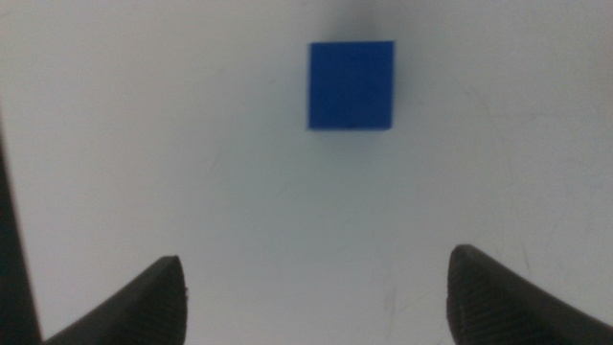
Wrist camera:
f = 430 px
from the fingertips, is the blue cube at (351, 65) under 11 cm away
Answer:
nope
